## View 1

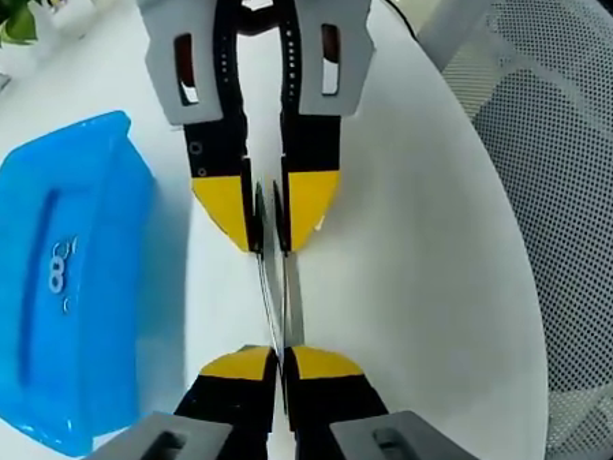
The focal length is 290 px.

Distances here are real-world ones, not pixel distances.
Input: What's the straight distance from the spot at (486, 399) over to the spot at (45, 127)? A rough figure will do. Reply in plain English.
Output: The segment joining the spot at (486, 399) and the spot at (45, 127) has a length of 17 in.
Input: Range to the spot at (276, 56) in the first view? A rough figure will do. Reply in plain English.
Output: The distance between the lens and the spot at (276, 56) in the first view is 9 in.
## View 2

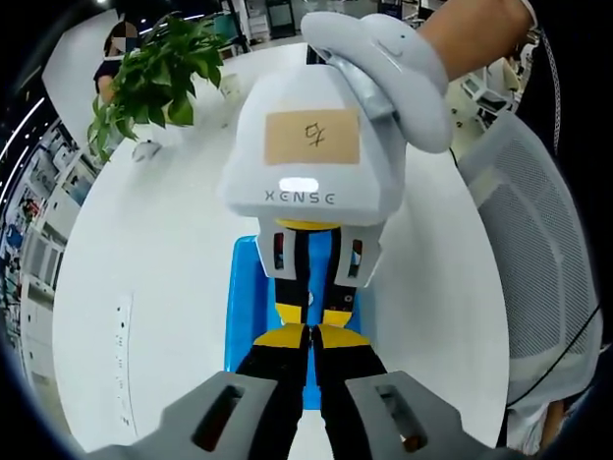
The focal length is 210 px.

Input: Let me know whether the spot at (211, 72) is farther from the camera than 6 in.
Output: Yes
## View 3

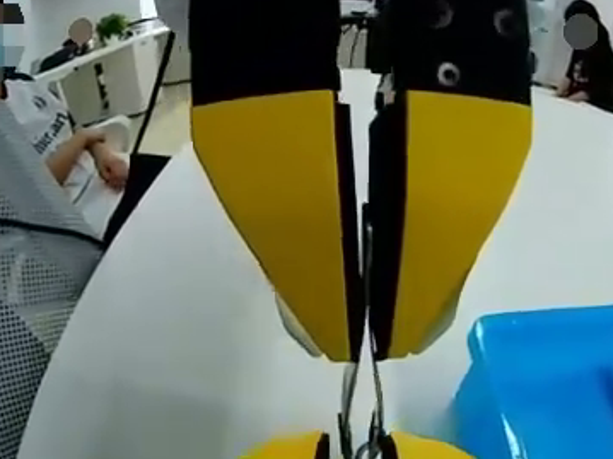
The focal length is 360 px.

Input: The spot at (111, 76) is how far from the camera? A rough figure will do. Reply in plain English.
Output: Along the camera's viewing axis, the spot at (111, 76) is 114 in out.
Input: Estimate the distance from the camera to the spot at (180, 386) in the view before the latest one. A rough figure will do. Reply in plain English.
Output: The camera depth at the spot at (180, 386) in the view before the latest one is 7 in.
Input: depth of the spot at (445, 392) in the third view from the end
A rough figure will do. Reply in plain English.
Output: The depth of the spot at (445, 392) in the third view from the end is 5 in.
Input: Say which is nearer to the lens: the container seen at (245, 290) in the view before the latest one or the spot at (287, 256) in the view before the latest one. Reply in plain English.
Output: Between the container seen at (245, 290) in the view before the latest one and the spot at (287, 256) in the view before the latest one, the lens is nearest to the spot at (287, 256) in the view before the latest one.
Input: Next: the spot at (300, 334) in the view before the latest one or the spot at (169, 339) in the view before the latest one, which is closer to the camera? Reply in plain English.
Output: The spot at (300, 334) in the view before the latest one and the spot at (169, 339) in the view before the latest one differ in depth, and the closer of them is the spot at (300, 334) in the view before the latest one.
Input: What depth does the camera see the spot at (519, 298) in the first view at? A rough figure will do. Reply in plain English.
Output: Seen from the camera, the spot at (519, 298) in the first view lies at a depth of 5 in.
